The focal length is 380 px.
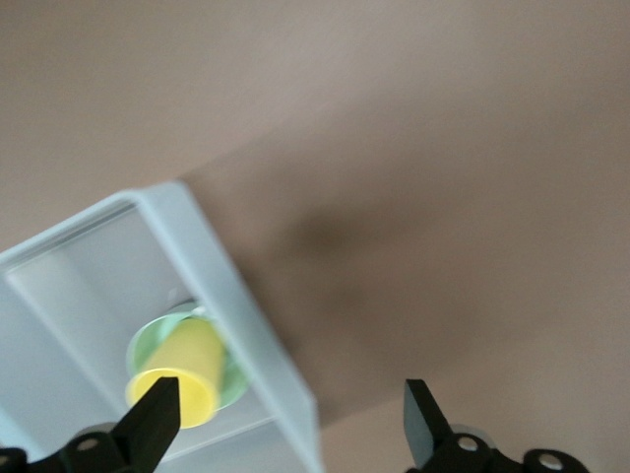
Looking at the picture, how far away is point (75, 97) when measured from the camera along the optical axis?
0.332 meters

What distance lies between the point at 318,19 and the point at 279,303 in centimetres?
26.5

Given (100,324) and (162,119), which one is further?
(100,324)

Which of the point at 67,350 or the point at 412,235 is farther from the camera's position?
the point at 67,350

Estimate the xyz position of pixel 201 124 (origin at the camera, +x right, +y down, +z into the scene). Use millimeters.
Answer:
(-104, -103, 339)

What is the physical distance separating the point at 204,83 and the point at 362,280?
0.235 meters

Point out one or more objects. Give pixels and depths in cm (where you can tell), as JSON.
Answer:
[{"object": "mint-green bowl", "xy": [147, 343], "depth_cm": 37.4}, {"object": "clear plastic bin", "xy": [229, 281]}, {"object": "pale yellow cup", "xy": [182, 372]}]

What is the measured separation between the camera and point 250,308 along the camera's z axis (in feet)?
1.268

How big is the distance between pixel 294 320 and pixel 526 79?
0.311m

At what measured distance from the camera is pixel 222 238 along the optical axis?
377 mm

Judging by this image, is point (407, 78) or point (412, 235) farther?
point (412, 235)

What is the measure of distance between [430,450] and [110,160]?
0.352 metres

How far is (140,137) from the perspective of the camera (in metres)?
0.340

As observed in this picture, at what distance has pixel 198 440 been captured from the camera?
0.459 meters

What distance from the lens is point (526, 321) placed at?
395 millimetres

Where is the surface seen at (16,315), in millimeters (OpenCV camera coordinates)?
(-313, 78, 392)

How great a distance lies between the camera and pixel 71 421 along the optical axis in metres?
0.409

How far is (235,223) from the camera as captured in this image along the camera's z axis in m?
0.371
